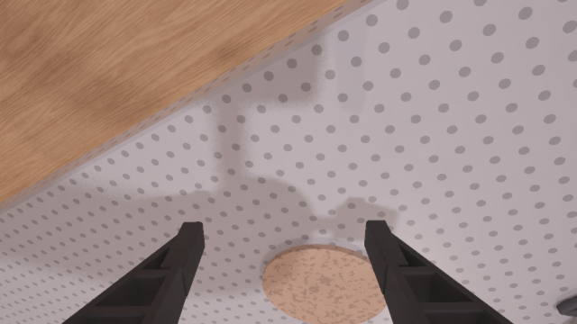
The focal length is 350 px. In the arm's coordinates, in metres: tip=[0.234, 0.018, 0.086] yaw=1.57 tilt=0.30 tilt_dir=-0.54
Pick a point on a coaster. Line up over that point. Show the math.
Coaster: at (323, 284)
Where the gripper would land: (295, 184)
Offset right in the image ≈ 0.020 m
Offset up in the image ≈ -0.081 m
Image right, in the arm's axes = (cos(yaw), sin(yaw)) = (cos(1.57), sin(1.57)) = (0.001, 1.000)
Image up, in the arm's axes = (-sin(yaw), cos(yaw)) = (-1.000, 0.001)
Move = offset right × image right + offset up × image up = 0.020 × (0.001, 1.000) + (-0.081) × (-1.000, 0.001) = (0.081, 0.020) m
Target = tip + move = (0.234, 0.018) + (0.081, 0.020) = (0.315, 0.038) m
Distance to move = √(0.081² + 0.020²) = 0.083 m
Already lined up (within 0.02 m)? 0.083 ≥ 0.02, so no
